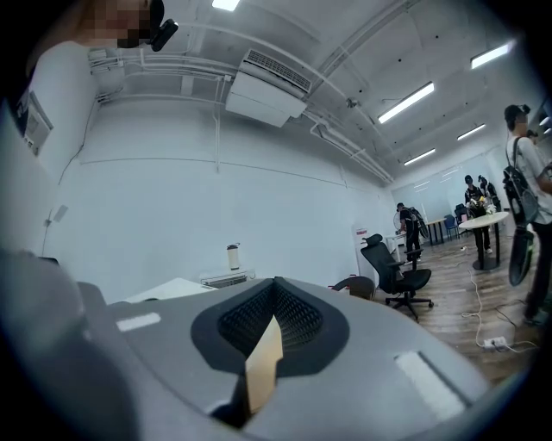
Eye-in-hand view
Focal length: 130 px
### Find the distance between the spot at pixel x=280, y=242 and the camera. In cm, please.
approx. 148.2 centimetres

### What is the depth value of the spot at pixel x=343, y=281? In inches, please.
approx. 52.7 inches

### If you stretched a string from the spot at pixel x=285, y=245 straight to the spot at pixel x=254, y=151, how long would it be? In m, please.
approx. 1.302 metres

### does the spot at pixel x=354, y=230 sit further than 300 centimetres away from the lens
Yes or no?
no

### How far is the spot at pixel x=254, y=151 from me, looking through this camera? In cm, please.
approx. 166.1 centimetres

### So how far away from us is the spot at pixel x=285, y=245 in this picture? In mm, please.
approx. 1509 millimetres

